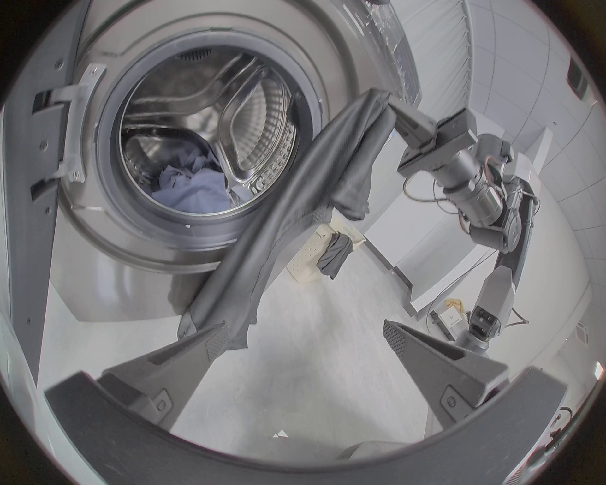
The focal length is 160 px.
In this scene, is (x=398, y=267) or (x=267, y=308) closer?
(x=267, y=308)

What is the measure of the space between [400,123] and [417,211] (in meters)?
2.46

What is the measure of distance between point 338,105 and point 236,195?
38.8 cm

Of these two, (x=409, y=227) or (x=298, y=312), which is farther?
(x=409, y=227)

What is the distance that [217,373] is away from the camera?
1.092 ft

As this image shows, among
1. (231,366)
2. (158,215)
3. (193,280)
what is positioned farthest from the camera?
(231,366)

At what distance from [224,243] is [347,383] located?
0.69 m

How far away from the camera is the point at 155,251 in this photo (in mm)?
223

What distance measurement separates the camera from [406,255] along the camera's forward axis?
2.21 metres

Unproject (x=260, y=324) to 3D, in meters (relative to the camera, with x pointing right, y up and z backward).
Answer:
(-0.151, -0.296, -0.543)

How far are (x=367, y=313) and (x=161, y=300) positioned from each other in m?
1.13

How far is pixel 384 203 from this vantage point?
7.065ft

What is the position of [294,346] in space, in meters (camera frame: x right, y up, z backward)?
(-0.029, -0.387, -0.544)

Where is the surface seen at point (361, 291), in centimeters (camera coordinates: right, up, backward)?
(46.7, -39.3, -122.7)

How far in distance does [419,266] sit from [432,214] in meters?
0.80

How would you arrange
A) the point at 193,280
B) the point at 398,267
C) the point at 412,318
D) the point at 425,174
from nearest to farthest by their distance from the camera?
the point at 193,280 → the point at 412,318 → the point at 425,174 → the point at 398,267

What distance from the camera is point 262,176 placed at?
1.769 ft

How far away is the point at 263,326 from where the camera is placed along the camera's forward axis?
0.54 meters

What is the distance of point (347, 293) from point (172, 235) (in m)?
1.06

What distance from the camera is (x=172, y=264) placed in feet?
0.86

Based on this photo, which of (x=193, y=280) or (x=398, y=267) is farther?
(x=398, y=267)

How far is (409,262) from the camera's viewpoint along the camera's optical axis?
2208mm

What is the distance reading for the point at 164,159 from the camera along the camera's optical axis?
352mm
